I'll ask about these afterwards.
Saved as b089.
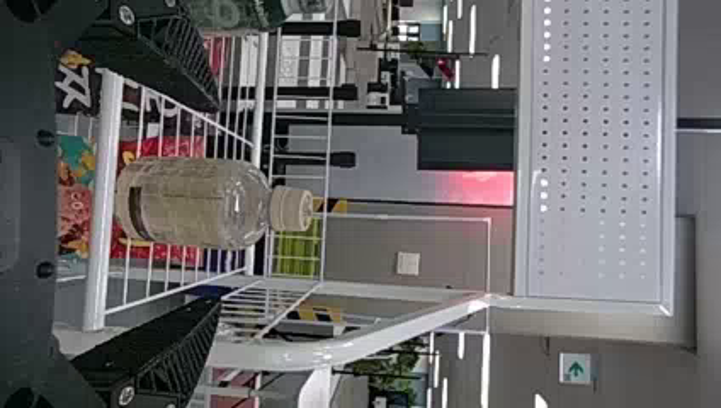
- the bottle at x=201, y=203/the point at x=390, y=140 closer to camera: The bottle at x=201, y=203.
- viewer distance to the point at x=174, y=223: 241 mm.
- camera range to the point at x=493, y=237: 2068 mm.
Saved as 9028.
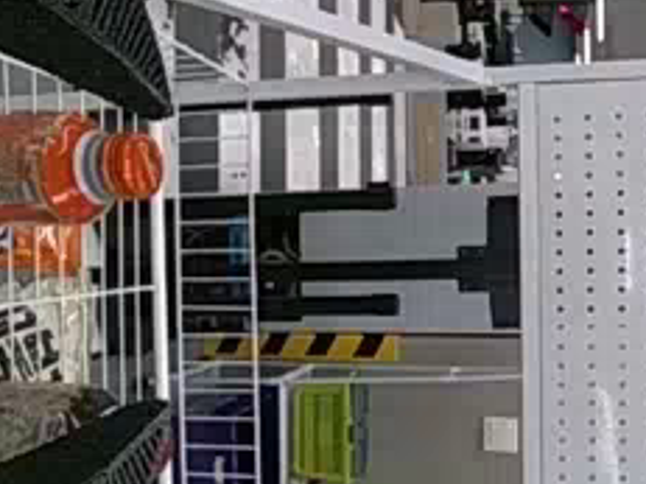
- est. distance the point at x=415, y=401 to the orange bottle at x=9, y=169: 2014 mm.
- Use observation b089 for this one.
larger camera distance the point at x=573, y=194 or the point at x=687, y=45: The point at x=687, y=45.
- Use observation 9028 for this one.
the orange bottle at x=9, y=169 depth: 339 mm.
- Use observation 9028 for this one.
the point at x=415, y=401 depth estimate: 2186 mm.
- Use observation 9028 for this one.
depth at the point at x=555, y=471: 488 mm.
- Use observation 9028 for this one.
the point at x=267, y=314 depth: 1840 mm.
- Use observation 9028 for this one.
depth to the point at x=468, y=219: 2172 mm.
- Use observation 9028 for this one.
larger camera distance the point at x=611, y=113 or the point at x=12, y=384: The point at x=611, y=113.
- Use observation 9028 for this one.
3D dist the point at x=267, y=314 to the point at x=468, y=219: 825 mm.
